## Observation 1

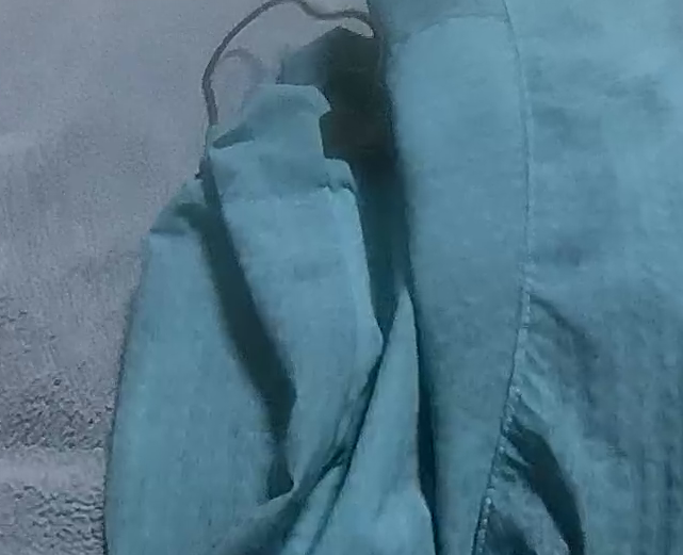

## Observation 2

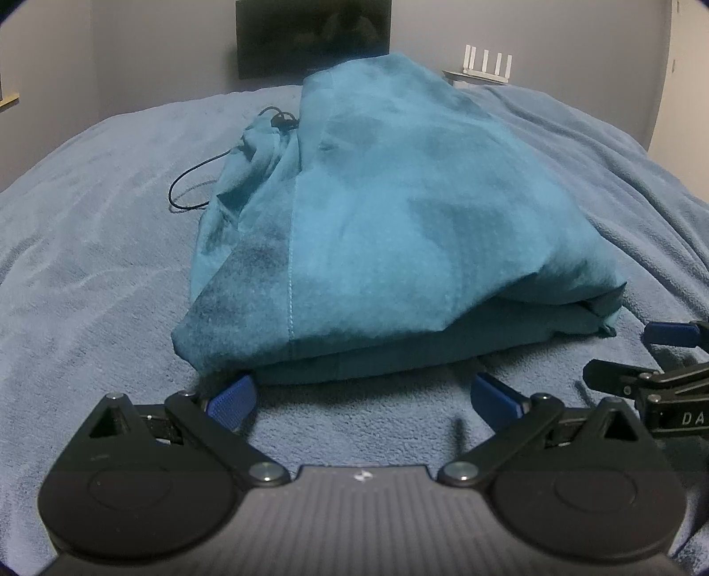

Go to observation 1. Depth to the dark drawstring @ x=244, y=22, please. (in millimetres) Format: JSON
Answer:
{"result_mm": 373}
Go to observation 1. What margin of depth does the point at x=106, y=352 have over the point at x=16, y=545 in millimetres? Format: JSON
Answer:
{"result_mm": 44}
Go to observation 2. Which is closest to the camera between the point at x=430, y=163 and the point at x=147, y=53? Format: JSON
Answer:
{"result": "point at x=430, y=163"}
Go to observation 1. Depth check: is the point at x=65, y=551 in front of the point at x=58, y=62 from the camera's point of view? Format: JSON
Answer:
{"result": true}
